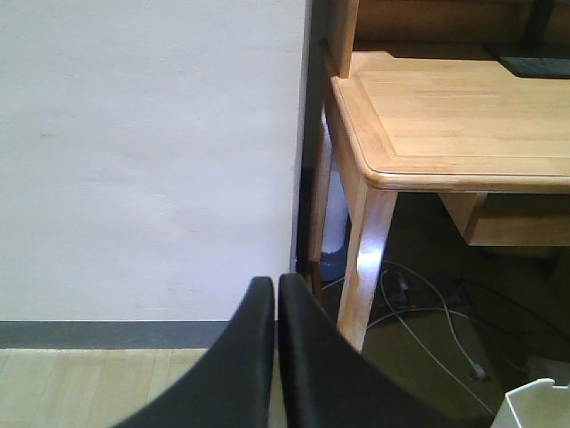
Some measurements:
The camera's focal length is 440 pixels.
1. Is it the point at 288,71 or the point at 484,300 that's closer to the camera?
the point at 288,71
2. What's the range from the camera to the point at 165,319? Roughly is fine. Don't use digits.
one thousand one hundred twenty-one millimetres
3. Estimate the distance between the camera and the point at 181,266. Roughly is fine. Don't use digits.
one thousand ten millimetres
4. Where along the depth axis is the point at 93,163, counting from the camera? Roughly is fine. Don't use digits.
eight hundred forty-seven millimetres
